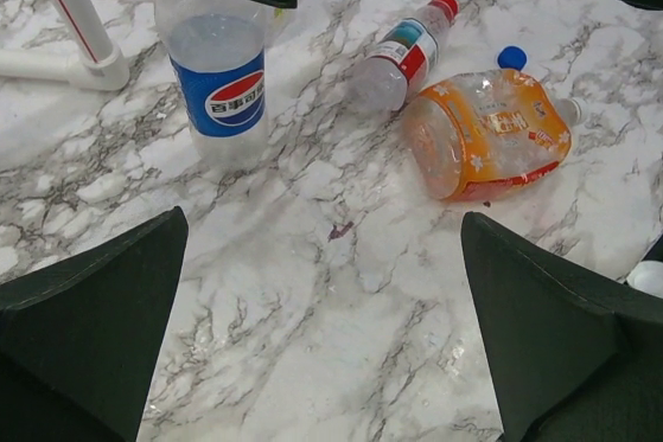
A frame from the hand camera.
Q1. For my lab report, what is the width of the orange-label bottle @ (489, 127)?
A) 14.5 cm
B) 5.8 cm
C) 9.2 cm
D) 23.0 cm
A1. A) 14.5 cm

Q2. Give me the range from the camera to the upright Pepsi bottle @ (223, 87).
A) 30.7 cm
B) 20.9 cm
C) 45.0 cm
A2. A) 30.7 cm

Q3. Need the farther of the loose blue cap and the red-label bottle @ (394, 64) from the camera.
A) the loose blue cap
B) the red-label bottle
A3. A) the loose blue cap

